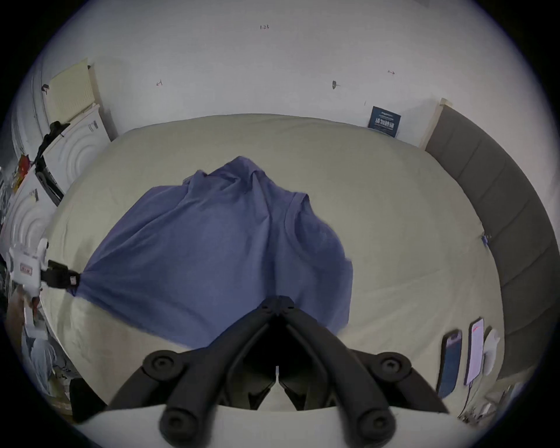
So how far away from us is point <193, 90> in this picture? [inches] About 24.5 in.
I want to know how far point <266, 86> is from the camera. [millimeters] About 620 mm.
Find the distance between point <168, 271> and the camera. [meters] About 0.218 m.
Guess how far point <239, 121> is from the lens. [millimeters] About 622 mm.
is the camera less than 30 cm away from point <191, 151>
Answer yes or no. No.
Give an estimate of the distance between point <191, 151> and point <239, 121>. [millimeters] About 289 mm.
